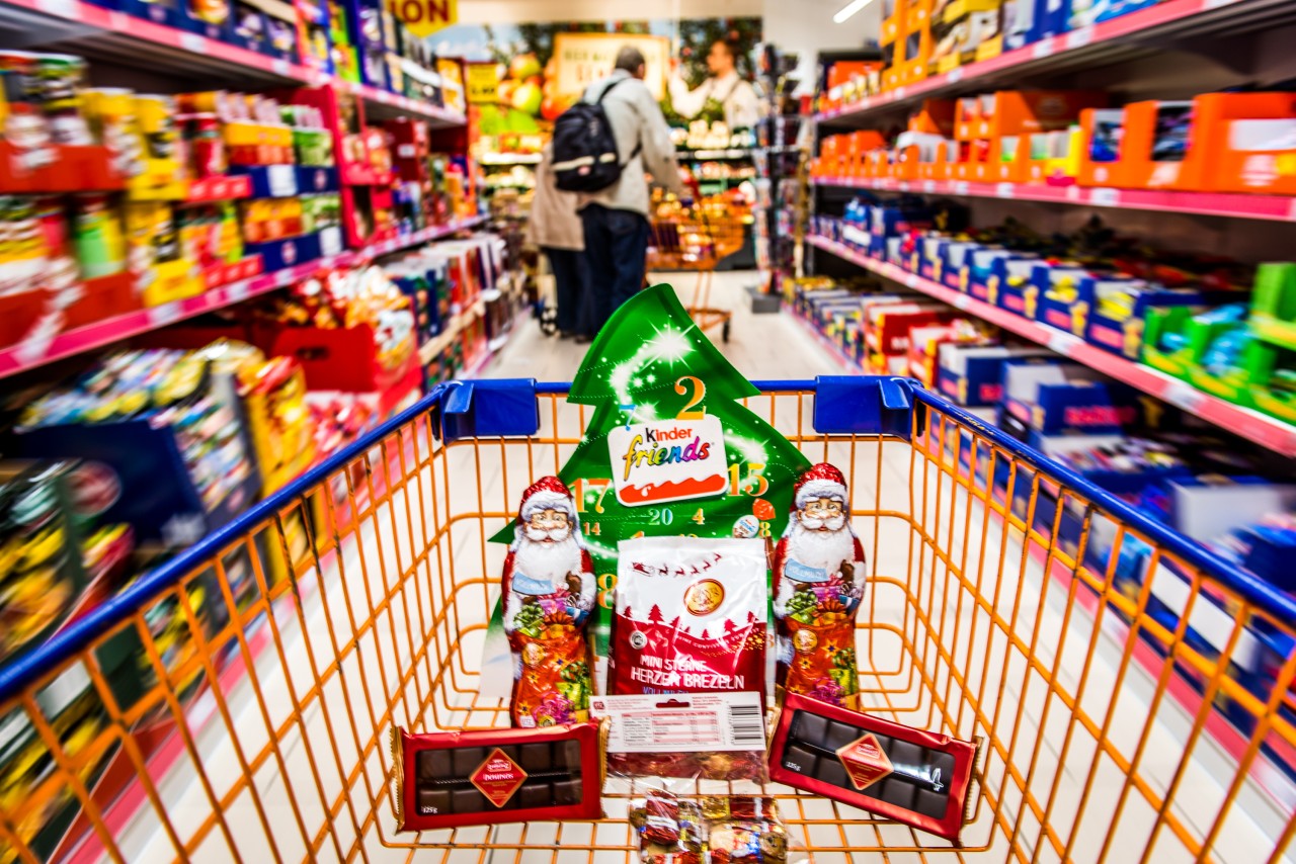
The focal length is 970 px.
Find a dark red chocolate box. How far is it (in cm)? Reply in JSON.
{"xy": [498, 777], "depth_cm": 84.2}
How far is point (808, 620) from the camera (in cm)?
93.1
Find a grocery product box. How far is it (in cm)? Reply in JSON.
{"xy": [1067, 399], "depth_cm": 167.9}
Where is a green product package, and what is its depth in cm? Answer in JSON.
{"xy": [665, 448], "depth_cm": 95.7}
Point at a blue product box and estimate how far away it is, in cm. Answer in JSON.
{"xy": [143, 479], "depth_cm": 123.0}
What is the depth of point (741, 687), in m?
0.909
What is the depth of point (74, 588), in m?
1.105
